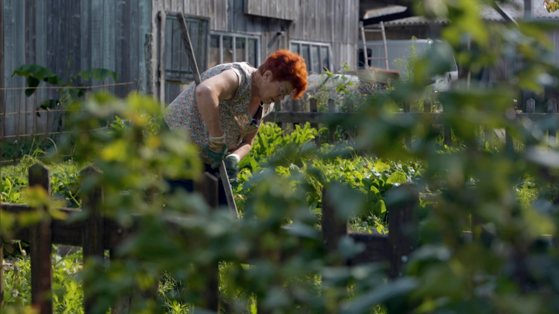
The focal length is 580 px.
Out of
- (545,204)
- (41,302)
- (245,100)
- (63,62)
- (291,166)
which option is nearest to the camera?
(545,204)

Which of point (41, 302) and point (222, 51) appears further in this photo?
point (222, 51)

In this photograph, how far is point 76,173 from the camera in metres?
4.30

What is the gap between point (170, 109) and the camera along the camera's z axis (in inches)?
135

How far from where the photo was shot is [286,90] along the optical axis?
3197mm

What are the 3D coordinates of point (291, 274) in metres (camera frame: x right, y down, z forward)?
(0.02, 0.18, 0.88)

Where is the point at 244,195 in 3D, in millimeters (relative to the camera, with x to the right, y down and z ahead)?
(-234, 263, 3910)

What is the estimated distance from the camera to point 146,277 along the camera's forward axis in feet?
3.57

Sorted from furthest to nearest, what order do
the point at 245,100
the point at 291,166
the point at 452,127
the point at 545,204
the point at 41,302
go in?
the point at 291,166, the point at 245,100, the point at 41,302, the point at 545,204, the point at 452,127

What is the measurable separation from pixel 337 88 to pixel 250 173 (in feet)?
11.6

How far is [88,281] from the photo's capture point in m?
1.04

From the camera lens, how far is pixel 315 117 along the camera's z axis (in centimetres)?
683

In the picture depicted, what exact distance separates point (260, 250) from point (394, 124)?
14.6 inches

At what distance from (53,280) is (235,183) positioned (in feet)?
7.06

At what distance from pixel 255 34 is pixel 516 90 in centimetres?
1031

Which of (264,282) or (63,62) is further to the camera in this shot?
(63,62)

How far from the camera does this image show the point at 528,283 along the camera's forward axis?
161cm

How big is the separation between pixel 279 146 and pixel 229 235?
4.54 metres

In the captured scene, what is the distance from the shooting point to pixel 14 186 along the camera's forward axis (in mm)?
4402

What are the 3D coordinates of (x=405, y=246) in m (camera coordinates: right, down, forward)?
(0.36, 0.26, 1.66)

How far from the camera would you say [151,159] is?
937mm

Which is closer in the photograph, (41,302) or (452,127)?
(452,127)

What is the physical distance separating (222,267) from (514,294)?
2122 millimetres
